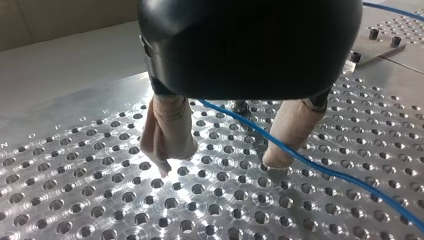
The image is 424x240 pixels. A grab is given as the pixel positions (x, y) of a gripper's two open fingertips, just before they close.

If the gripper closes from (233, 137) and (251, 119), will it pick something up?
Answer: Yes

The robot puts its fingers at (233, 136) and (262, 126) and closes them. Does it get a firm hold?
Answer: Yes

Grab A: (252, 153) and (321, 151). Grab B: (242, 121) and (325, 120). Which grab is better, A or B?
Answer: A

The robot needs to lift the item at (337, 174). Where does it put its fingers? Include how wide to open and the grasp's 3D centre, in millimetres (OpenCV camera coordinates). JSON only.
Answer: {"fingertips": [[256, 147], [408, 141]], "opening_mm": 90, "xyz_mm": [68, 9, 177]}

